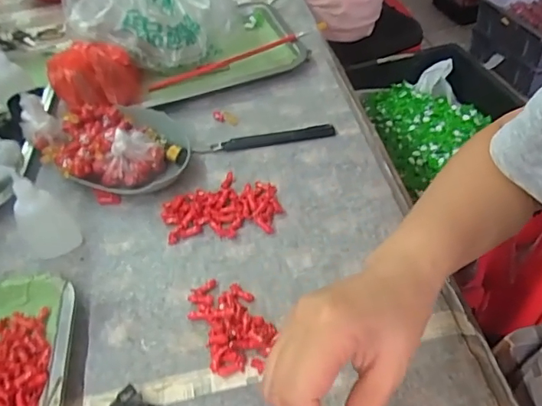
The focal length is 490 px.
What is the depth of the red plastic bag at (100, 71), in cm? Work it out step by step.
Endpoints: (47, 75), (143, 76)
Physical size ~ 11.9 cm
Size in the image = sqrt((143 - 47)**2 + (76 - 75)**2) = 96 px
Distance from the camera = focal length * physical size / size in the image = 490 * 11.9 / 96 = 60.7 cm
